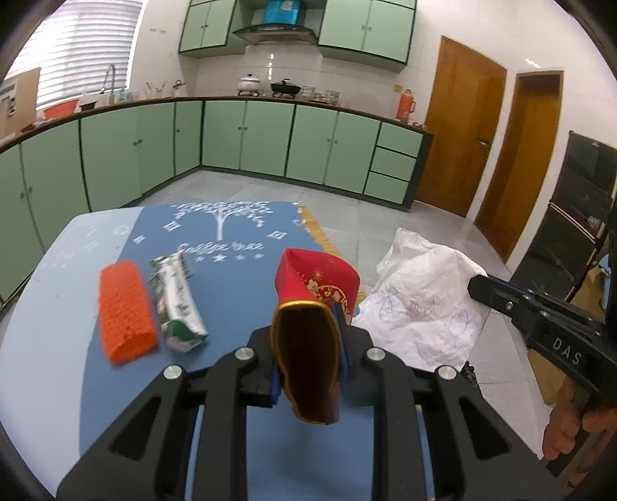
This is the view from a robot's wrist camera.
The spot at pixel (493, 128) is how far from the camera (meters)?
Roughly 1.796 meters from the viewpoint.

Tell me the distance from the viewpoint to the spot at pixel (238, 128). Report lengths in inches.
74.6 inches, roughly.

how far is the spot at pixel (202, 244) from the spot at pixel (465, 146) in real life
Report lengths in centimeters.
Best guess: 277.4 centimeters.

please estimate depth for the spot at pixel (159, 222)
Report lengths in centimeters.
Close to 35.7 centimeters.

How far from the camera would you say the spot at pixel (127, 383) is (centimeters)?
14.2 centimeters, roughly.

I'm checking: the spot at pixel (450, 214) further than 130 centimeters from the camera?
Yes.

